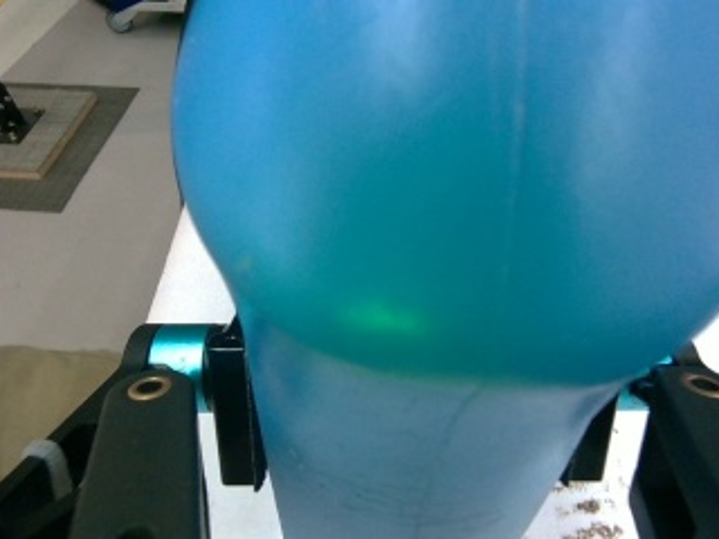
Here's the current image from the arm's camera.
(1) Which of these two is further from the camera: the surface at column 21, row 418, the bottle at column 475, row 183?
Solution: The surface at column 21, row 418
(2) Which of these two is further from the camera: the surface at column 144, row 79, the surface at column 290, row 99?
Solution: The surface at column 144, row 79
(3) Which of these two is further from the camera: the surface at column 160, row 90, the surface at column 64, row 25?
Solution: The surface at column 64, row 25
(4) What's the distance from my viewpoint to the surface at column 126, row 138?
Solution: 150 cm
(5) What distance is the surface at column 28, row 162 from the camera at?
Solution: 139 cm
